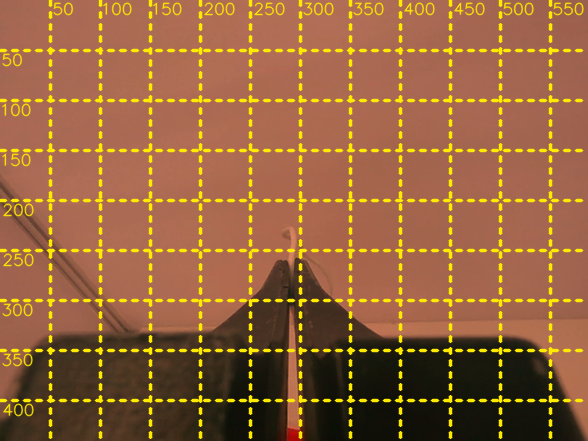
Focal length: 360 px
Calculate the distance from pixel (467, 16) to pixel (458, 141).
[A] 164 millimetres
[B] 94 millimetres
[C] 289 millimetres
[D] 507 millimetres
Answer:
A
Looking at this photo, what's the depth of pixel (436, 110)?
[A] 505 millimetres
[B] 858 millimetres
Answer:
A
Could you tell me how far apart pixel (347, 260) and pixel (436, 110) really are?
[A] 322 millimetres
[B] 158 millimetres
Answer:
A
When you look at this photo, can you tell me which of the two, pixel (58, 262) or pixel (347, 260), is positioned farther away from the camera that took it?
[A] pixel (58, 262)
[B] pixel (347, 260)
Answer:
A
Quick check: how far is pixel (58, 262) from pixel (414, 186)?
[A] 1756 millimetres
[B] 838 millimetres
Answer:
B
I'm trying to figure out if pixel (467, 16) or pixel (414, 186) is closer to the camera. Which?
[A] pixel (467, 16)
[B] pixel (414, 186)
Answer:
A
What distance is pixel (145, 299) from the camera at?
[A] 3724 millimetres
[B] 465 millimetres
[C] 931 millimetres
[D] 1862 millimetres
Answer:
C
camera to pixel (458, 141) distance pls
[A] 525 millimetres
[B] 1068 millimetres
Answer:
A
